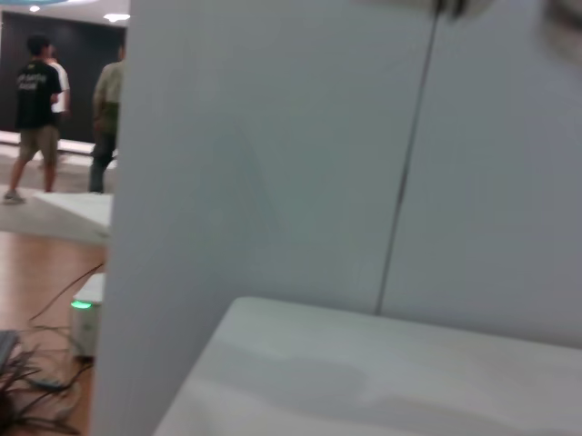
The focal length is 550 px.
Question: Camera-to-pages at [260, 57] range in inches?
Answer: Not visible.

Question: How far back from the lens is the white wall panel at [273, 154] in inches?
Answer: 28.8

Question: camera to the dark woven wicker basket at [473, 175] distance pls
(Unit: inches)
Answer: No dark woven wicker basket in view.

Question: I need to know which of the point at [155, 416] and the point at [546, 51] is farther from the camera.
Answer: point at [155, 416]

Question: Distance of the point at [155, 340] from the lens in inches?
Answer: 31.4

